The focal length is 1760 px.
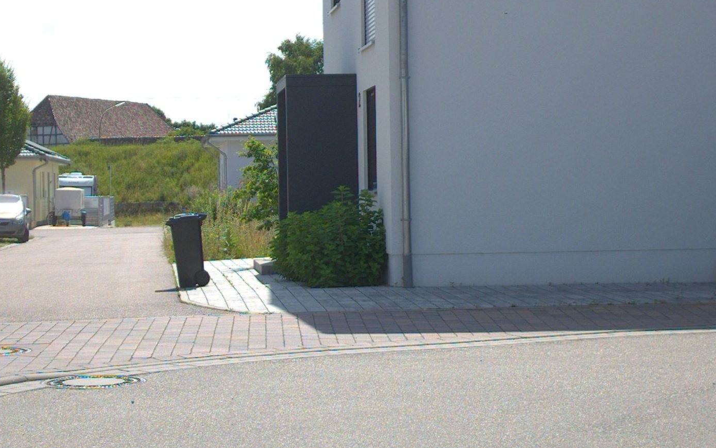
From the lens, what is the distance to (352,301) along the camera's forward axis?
19455 millimetres

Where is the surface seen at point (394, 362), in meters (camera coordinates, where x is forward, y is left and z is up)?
(14.51, -0.30, -1.13)

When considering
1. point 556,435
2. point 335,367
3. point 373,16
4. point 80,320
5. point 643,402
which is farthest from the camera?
point 373,16

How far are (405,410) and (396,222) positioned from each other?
10.7 meters

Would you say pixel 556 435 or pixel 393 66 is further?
pixel 393 66

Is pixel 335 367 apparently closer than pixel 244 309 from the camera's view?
Yes

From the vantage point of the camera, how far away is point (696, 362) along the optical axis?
569 inches

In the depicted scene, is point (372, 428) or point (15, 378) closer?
point (372, 428)

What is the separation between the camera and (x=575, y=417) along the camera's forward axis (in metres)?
11.5

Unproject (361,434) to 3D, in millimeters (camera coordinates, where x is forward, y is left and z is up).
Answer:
(10675, -20, -1268)

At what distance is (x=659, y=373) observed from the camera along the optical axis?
13722mm

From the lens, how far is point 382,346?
15.6 metres

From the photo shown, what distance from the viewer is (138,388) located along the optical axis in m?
12.9

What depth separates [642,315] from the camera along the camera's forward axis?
1801cm

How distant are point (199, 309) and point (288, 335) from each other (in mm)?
3097

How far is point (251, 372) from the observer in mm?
13839

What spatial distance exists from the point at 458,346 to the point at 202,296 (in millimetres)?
5931

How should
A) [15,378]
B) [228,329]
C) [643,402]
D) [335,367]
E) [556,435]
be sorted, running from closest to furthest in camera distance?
1. [556,435]
2. [643,402]
3. [15,378]
4. [335,367]
5. [228,329]

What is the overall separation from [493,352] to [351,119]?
10.1 m

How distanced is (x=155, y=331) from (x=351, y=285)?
17.0 ft

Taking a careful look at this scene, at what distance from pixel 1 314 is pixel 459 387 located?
7.79 meters

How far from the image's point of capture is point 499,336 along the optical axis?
16.4m

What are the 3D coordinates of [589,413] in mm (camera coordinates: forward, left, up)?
(11775, -1546, -1254)
